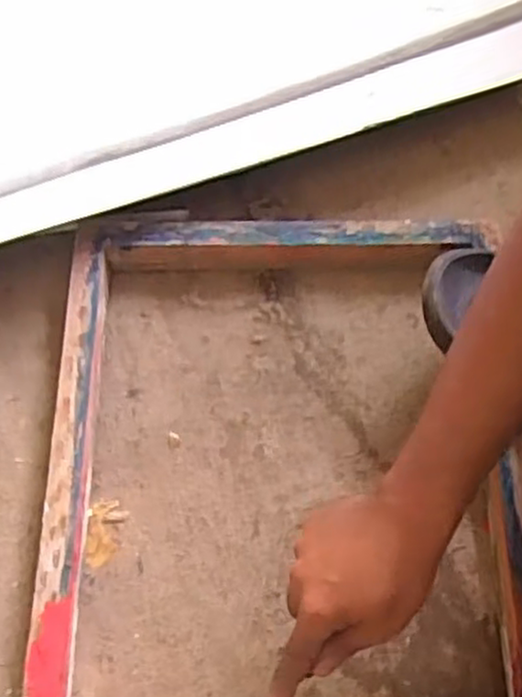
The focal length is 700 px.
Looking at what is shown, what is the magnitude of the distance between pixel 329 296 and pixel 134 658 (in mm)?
379

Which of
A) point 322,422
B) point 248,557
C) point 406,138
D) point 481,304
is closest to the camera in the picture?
point 481,304

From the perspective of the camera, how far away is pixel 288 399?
647 mm

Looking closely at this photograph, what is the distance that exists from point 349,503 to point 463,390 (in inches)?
4.57

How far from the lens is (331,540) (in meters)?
0.445

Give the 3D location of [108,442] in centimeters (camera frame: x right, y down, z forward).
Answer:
(-13.8, 8.7, 63.0)

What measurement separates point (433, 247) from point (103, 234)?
0.304 metres

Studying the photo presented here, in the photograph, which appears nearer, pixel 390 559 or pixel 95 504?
pixel 390 559

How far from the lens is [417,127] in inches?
29.41

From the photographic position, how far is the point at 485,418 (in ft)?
1.352

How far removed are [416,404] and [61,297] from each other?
34.7 cm

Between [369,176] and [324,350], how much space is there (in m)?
0.194

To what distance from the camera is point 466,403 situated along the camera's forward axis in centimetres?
41.3

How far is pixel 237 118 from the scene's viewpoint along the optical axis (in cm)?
72.6

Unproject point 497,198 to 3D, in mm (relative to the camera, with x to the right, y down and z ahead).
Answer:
(237, -141, 760)

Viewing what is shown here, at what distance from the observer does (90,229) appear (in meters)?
0.681

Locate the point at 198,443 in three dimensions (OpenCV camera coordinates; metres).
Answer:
(-0.057, 0.089, 0.633)

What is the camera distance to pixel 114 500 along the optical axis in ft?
1.971

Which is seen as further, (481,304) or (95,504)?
(95,504)

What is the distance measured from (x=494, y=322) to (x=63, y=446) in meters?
0.351

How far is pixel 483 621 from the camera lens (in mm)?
540

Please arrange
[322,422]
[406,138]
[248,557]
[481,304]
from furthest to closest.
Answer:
[406,138], [322,422], [248,557], [481,304]
